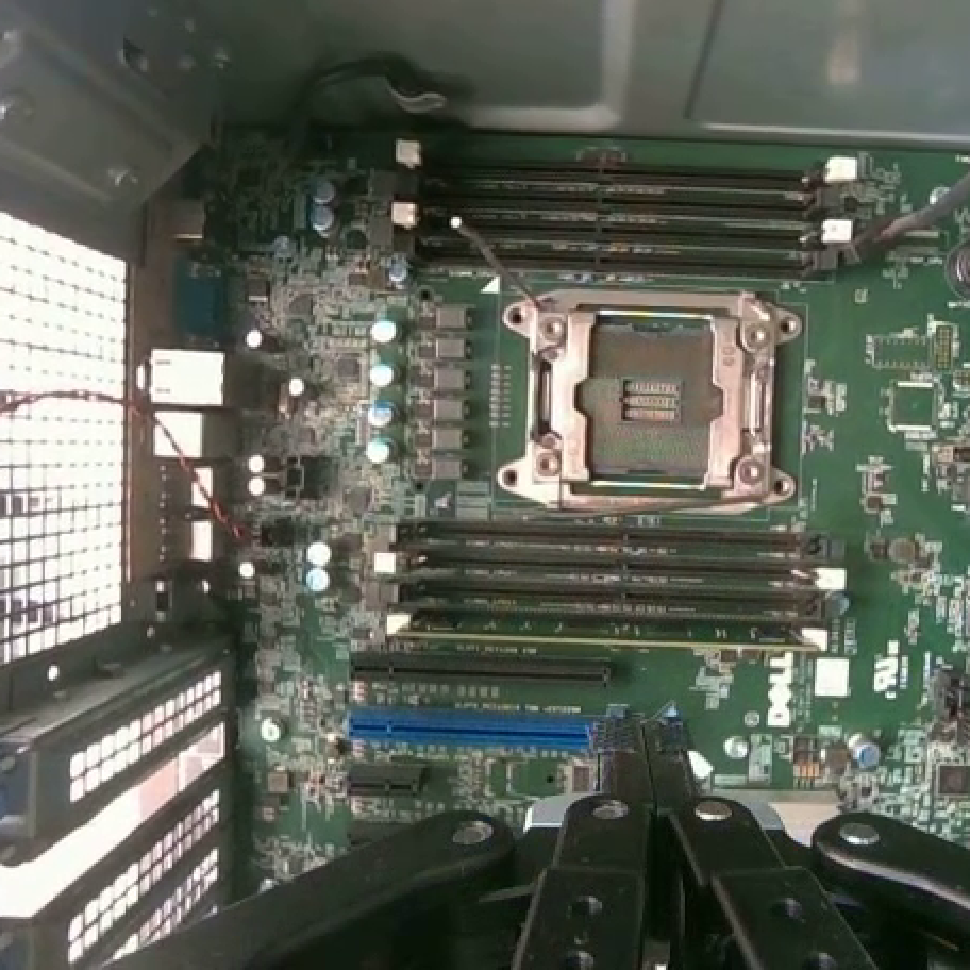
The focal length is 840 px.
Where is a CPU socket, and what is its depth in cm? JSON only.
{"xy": [647, 383], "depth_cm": 29.3}
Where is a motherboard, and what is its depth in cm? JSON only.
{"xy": [609, 449], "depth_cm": 29.3}
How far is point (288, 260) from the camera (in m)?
0.29
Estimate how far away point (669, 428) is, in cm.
29.3
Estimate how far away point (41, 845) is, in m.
0.19
